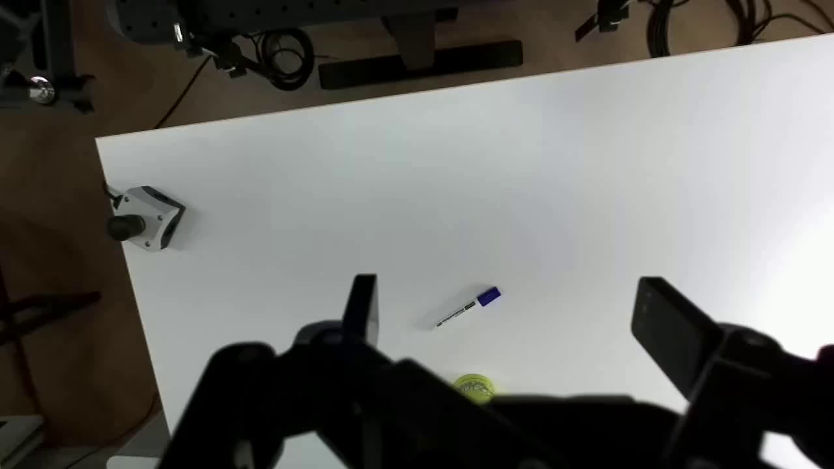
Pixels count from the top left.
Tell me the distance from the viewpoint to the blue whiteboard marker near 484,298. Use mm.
796 mm
